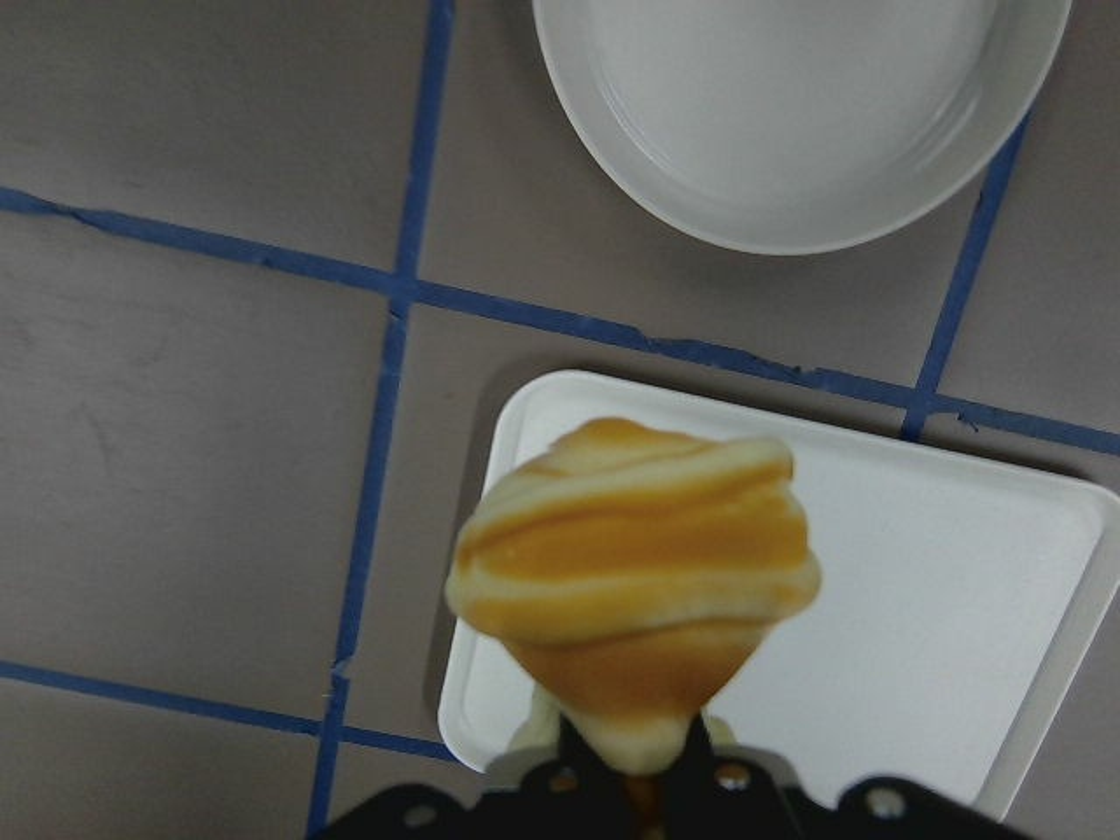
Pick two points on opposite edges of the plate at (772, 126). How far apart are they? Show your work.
Real span ≈ 17.9 cm
Opposite edges: (574, 126), (1014, 126)
Span in the image = 1014 - 574 = 440 px
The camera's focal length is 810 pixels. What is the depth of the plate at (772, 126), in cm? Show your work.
Depth = focal length · real span / span in the image = 810 · 17.9 / 440 = 33.0 cm
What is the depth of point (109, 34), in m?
0.34
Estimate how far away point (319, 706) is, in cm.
43.5
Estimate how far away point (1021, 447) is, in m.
0.39
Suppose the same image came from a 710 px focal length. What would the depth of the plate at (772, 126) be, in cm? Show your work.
Depth = focal length · real span / span in the image = 710 · 17.9 / 440 = 28.9 cm
